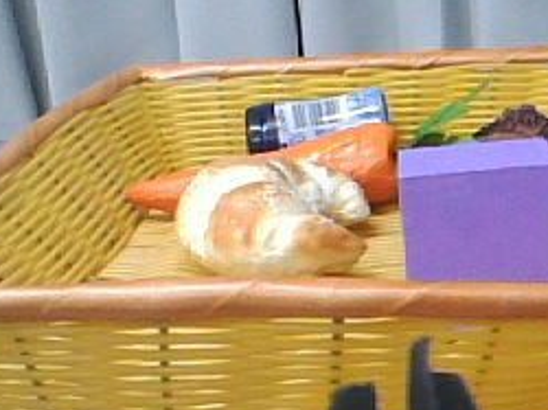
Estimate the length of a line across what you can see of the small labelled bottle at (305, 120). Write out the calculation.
Physical size ≈ 7.7 cm
Edges: (247, 130), (387, 108)
Size in the image = √((387 − 247)² + (130 − 108)²) = 142 px
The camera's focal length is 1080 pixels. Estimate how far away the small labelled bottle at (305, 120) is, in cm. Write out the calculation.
Depth = focal length × physical size ÷ size in the image = 1080 × 7.7 ÷ 142 = 58.6 cm
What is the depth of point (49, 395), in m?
0.295
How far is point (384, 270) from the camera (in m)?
0.476
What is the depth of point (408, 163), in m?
0.400
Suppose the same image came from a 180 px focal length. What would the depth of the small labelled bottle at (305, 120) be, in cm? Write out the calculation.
Depth = focal length × physical size ÷ size in the image = 180 × 7.7 ÷ 142 = 9.8 cm
